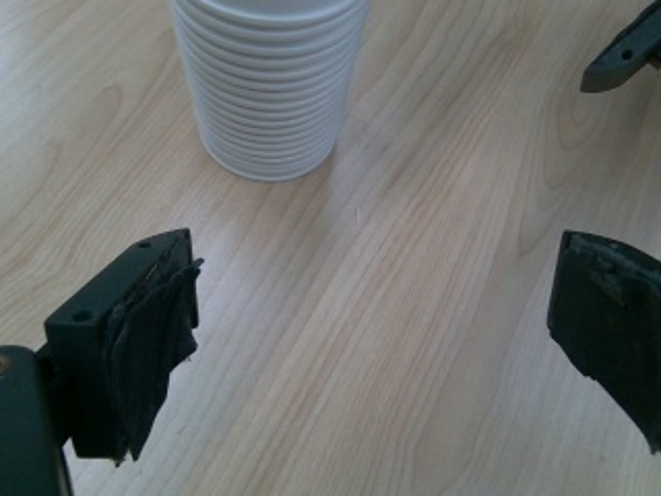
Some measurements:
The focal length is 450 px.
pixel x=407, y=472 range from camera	7 inches.
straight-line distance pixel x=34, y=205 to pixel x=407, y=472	8 inches.
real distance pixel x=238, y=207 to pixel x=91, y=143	3 inches.
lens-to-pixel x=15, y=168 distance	8 inches.
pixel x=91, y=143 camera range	9 inches.
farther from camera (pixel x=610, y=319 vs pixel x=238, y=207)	Pixel x=238, y=207.
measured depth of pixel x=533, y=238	9 inches.
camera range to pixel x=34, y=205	8 inches.
